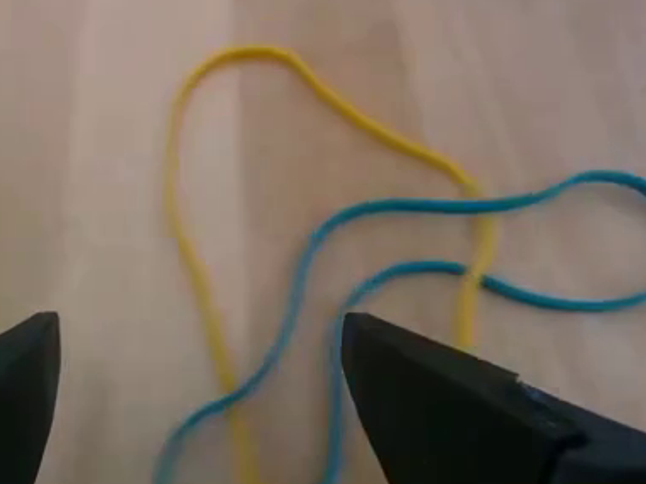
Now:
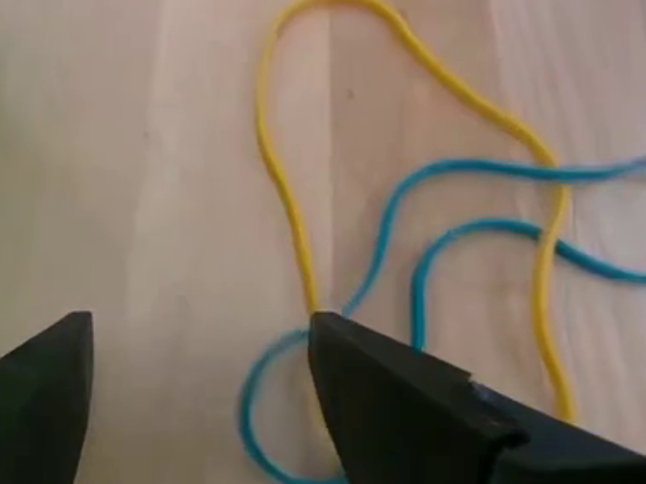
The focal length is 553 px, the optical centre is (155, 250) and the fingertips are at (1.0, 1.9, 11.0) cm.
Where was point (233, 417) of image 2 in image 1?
out of view
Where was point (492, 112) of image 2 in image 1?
[409, 149]
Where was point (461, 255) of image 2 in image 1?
[382, 304]
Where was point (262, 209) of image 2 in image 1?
[175, 280]
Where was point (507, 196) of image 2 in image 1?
[431, 235]
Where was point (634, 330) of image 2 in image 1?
[581, 365]
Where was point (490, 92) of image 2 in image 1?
[407, 128]
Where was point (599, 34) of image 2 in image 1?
[522, 51]
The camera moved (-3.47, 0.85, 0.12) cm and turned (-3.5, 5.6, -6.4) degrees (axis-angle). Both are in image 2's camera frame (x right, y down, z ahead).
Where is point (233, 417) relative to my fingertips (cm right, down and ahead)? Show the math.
Match in image 1: out of view, so can't triangulate
Estimated depth ≈ 11.6 cm
Right of the camera = (x - centre x) · depth / focal length = (233 - 155) · 11.6 / 553 = 1.6 cm
Down from the camera = (y - centre y) · depth / focal length = (417 - 250) · 11.6 / 553 = 3.5 cm
Offset = (right, down, depth) - fingertips = (1.6, 3.5, 11.6) - (1.0, 1.9, 11.0) = (0.6, 1.6, 0.6) cm
Between the fingers? maybe
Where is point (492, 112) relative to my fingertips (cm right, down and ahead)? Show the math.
Match in image 1: (409, 149)
Lens distortion: small
Without the rotation = (409, 149) rotated by (3.5, -5.6, 6.4) degrees = (360, 144)
Shift in x = 360 - 492 = -132 px
Pixels from centre = 360 - 155 = 205 px
Depth = (focal length · move right - pixels from centre · move ahead) / shift = (553 · (-3.47) - 205 · 0.12) / (-132) = (-1918.91 - 24.6) / (-132) = -1943.51 / (-132) = 14.7 cm
Right of the camera = (x - centre x) · depth / focal length = (492 - 155) · 14.7 / 553 = 9.0 cm
Down from the camera = (y - centre y) · depth / focal length = (112 - 250) · 14.7 / 553 = -3.7 cm
Offset = (right, down, depth) - fingertips = (9.0, -3.7, 14.7) - (1.0, 1.9, 11.0) = (8.0, -5.6, 3.7) cm
Between the fingers? no
